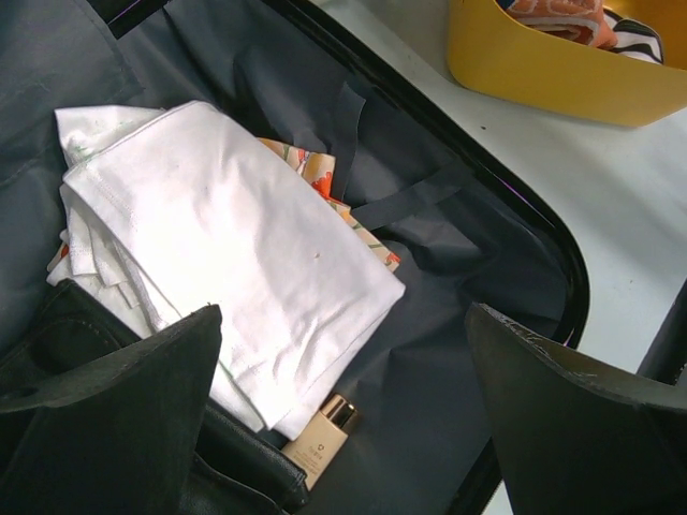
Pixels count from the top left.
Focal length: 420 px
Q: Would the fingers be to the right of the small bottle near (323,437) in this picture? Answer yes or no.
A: Yes.
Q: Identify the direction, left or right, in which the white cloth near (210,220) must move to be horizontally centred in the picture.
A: Right.
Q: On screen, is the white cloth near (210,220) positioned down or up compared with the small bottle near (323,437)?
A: Up.
